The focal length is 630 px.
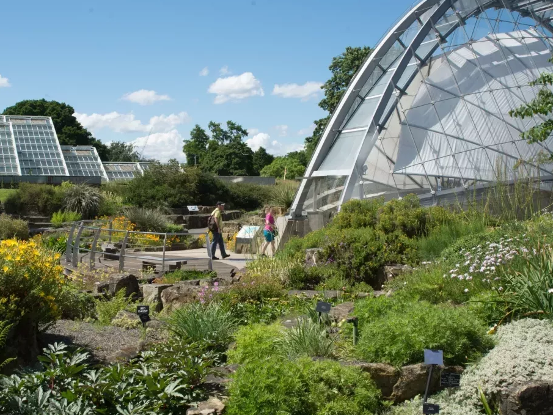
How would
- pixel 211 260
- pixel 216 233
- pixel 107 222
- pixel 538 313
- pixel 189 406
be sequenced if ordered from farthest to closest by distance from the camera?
pixel 107 222 > pixel 216 233 > pixel 211 260 > pixel 538 313 > pixel 189 406

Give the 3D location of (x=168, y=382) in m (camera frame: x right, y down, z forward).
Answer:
(-0.84, 1.36, 4.82)

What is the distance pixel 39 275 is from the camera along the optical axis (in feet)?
19.5

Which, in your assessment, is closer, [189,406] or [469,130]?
[189,406]

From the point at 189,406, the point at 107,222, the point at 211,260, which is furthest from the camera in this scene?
the point at 107,222

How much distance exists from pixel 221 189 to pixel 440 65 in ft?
55.0

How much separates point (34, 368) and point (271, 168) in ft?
199

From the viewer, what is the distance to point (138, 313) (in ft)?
21.4

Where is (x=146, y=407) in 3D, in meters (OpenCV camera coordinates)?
(-0.97, 1.49, 4.60)

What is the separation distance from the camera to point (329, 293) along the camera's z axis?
8939mm

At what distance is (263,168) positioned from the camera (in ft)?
222

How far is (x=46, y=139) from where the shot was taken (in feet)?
148

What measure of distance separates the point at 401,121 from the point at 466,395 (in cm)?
1438

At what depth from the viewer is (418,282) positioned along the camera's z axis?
796cm

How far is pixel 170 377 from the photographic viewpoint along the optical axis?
15.9 feet

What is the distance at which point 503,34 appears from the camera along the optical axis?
76.8 feet

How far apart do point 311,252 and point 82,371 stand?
6.32 meters

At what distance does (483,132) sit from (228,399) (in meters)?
16.8

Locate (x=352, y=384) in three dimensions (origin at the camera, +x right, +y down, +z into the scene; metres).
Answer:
(0.57, 1.33, 4.81)

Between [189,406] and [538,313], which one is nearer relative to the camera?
[189,406]

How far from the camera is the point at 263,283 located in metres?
8.95

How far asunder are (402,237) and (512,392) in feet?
21.2

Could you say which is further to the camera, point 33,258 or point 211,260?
point 211,260
